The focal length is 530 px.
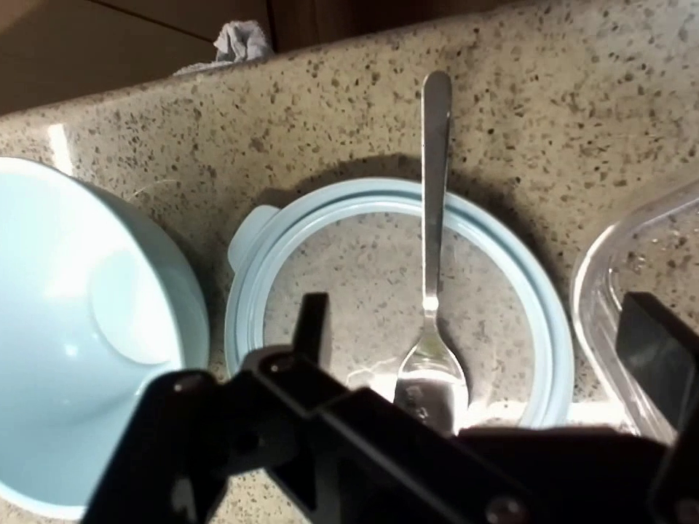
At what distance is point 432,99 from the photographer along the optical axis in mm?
258

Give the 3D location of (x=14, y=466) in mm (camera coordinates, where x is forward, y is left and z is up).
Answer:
(296, 179, -109)

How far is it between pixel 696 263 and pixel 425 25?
16.7 cm

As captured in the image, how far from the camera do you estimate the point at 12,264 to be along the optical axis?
31.1 centimetres

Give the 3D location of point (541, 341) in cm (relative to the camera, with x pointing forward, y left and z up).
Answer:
(25.7, -9.4, -3.9)

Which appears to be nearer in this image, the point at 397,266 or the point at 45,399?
the point at 397,266

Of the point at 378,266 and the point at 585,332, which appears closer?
the point at 585,332

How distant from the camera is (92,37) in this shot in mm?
660

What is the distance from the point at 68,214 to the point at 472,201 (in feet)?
0.700

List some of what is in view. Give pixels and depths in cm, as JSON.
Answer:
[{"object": "spoon", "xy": [431, 255], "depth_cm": 26.8}, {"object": "tabletop", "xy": [317, 124], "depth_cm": 28.3}, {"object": "plate", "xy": [553, 342], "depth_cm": 25.5}]

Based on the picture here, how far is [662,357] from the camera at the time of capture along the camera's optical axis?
0.132 metres

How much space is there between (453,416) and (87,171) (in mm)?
267

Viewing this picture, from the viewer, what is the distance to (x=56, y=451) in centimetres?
31.1

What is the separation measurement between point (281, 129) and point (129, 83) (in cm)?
51.6

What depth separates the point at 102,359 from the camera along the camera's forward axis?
0.346 meters

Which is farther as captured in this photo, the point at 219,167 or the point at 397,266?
the point at 219,167

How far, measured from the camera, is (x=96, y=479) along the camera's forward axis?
296mm

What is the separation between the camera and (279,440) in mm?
117
